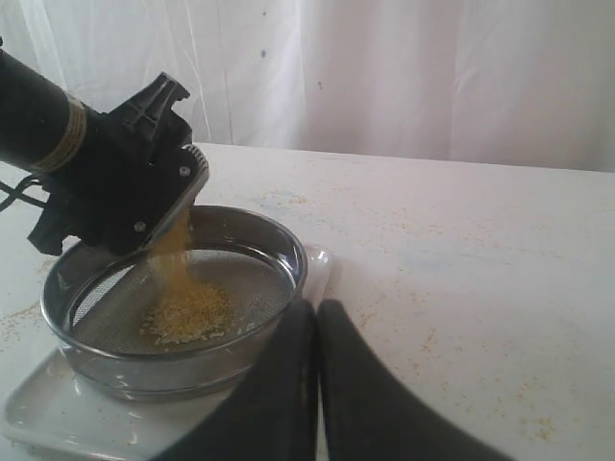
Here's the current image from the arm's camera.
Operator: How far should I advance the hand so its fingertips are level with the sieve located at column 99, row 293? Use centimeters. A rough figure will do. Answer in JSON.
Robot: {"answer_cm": 28}
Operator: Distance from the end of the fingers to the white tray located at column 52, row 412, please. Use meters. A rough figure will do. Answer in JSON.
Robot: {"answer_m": 0.29}
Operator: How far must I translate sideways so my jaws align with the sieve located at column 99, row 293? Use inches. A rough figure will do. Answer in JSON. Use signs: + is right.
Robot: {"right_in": -7}
